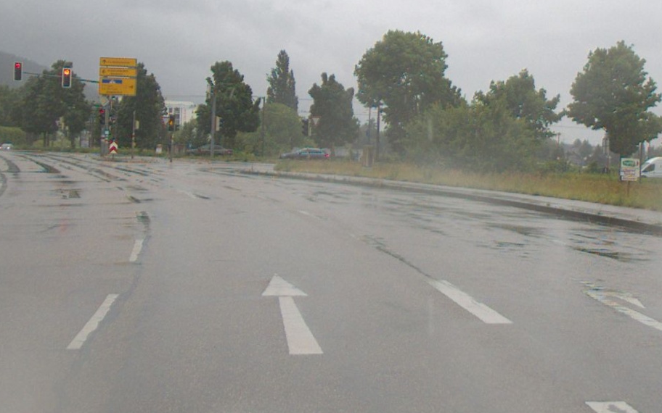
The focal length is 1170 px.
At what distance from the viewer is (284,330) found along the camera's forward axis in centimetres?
1015

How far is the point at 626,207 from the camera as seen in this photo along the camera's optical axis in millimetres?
29473

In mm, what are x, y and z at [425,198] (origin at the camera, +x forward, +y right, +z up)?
(38234, 3101, 271)

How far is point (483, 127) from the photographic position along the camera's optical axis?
7295 cm

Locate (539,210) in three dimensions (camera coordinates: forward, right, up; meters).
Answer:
(29.46, 5.27, -0.10)

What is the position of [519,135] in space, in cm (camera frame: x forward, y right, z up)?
(7393, 1200, 433)

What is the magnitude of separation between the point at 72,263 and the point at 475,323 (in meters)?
6.55

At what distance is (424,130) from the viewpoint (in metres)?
72.8

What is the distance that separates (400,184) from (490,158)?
2666 centimetres

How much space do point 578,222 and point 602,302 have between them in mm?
15157

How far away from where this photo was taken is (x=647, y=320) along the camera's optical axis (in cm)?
1097

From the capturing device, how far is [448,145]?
7167 centimetres

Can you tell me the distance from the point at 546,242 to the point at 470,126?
51.7 metres

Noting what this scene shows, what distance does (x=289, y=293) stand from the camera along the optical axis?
12420mm

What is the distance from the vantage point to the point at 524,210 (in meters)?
30.4

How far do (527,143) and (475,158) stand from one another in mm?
4335

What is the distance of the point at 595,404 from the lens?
23.7 feet
